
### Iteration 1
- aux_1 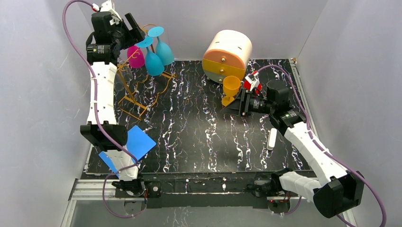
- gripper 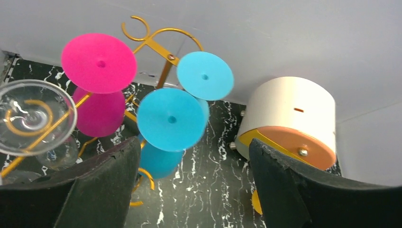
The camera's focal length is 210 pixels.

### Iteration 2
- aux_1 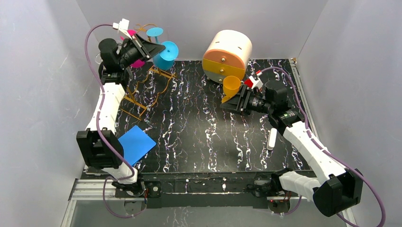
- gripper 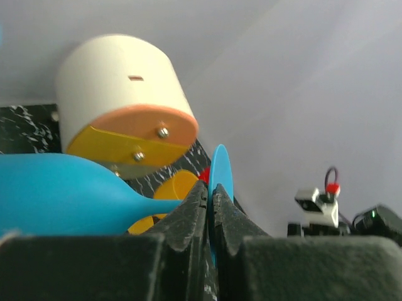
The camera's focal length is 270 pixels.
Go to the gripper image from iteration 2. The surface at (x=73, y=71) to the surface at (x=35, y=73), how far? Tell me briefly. About 99 millimetres.
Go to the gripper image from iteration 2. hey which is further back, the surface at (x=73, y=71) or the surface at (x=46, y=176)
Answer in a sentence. The surface at (x=73, y=71), it's more distant.
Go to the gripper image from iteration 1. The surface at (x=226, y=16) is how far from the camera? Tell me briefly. Depth: 411 millimetres.
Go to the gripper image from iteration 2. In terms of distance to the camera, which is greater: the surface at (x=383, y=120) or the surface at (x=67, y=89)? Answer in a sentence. That's the surface at (x=383, y=120).
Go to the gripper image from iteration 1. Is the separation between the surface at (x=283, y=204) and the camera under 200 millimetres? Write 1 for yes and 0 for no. 1
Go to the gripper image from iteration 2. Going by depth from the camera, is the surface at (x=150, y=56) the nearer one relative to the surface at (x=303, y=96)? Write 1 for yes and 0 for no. 1
